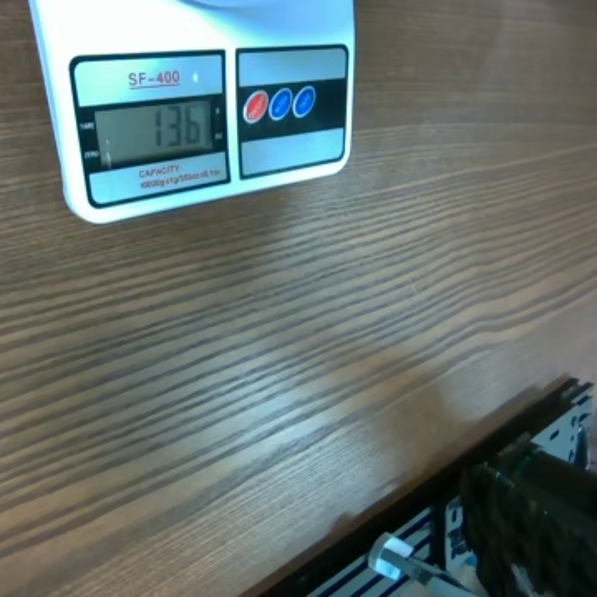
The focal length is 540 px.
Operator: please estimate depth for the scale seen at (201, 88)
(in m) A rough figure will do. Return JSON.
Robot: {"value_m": 0.22}
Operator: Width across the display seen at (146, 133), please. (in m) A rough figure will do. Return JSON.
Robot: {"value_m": 0.02}
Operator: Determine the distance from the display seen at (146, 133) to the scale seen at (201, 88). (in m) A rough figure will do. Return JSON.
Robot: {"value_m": 0.03}
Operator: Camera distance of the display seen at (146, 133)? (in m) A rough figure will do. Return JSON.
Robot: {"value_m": 0.21}
